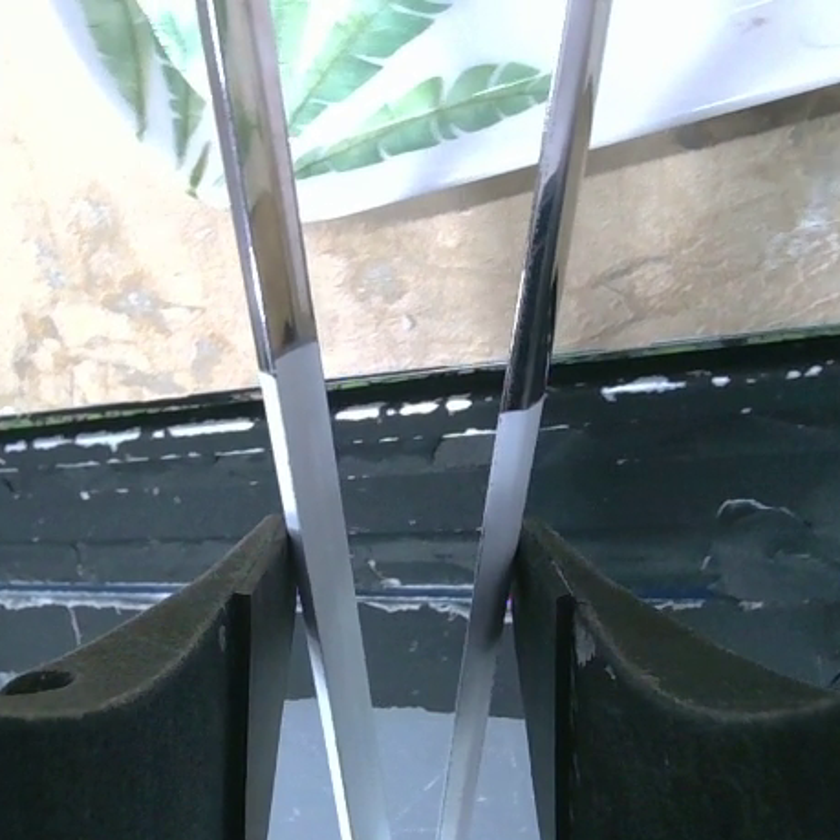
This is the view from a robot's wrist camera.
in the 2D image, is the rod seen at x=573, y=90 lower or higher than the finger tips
The rod seen at x=573, y=90 is higher in the 2D image.

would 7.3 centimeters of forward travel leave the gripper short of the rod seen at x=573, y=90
No.

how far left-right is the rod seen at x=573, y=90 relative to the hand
It comes to 2.6 centimeters right.

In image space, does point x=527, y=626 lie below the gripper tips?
Yes.

